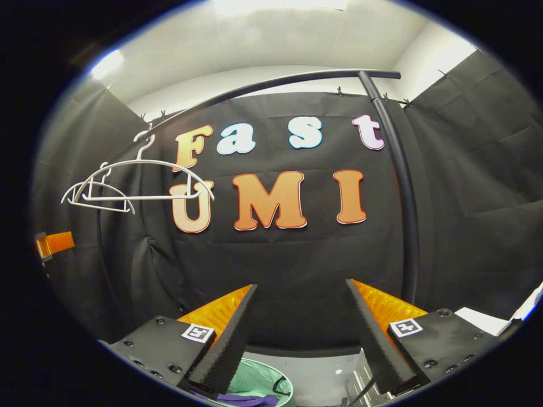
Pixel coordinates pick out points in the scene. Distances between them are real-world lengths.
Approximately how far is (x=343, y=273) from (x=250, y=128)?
1.055 meters

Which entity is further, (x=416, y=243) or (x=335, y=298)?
(x=335, y=298)

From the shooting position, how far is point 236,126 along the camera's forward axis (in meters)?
1.003

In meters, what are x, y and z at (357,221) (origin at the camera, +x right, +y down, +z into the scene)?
(0.433, 0.106, 0.842)

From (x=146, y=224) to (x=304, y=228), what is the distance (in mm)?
975

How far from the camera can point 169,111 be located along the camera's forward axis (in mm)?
1185

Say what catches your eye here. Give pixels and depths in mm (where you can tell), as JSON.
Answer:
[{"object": "hamper", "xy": [259, 380]}, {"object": "rail", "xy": [273, 84], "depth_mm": 259}, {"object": "hangers", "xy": [147, 181]}, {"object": "purple garment", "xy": [244, 401]}]

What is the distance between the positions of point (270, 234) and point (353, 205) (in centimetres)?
45.5

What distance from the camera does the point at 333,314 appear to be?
0.807 meters

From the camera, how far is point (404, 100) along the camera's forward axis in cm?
84.1

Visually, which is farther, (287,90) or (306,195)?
(287,90)

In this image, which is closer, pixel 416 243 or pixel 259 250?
pixel 416 243

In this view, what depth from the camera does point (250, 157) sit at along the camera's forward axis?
95.4 centimetres

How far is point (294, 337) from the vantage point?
82.1 cm

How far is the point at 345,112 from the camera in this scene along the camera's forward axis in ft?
3.048

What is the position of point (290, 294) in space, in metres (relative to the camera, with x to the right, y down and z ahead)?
(0.086, 0.555, 0.855)

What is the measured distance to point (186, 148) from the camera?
102.5 cm

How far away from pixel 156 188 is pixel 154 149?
0.281m
